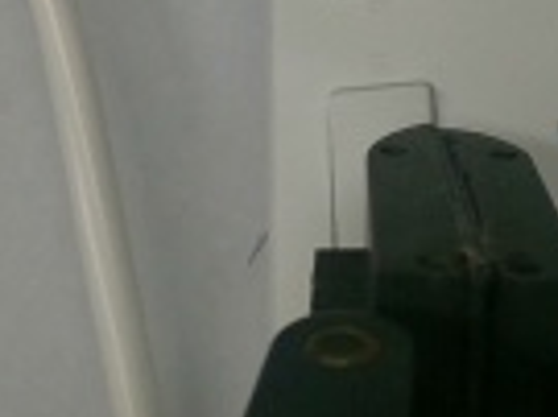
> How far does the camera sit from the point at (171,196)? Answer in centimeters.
15.1 cm
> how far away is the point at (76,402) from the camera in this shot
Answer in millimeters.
149 mm
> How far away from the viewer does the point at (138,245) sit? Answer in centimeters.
15.2 cm
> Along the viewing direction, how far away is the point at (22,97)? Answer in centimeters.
16.3 cm
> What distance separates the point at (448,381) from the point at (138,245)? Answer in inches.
3.3 in
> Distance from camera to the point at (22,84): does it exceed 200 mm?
No
